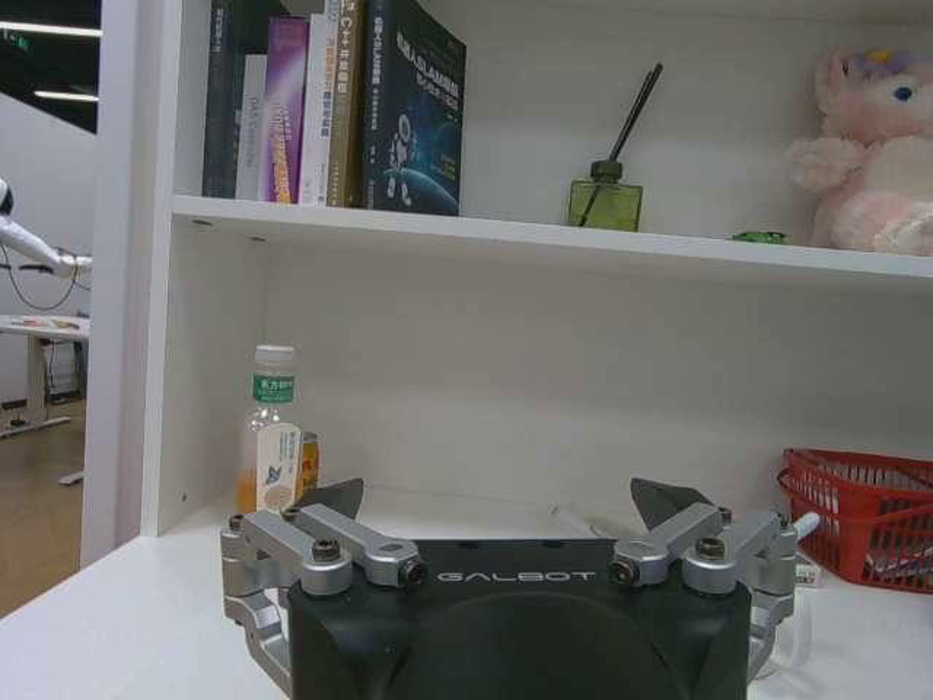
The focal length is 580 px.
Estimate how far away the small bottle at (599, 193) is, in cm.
71.4
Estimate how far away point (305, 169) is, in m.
0.595
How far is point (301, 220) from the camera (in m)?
0.536
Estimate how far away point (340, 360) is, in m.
0.785
